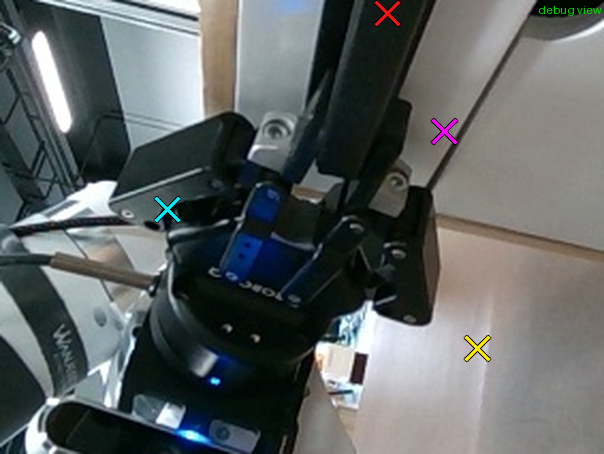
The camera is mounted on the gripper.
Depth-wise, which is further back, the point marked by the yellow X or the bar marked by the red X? The point marked by the yellow X.
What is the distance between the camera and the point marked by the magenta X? 29.2 centimeters.
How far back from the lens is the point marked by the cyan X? 32.2 centimeters.
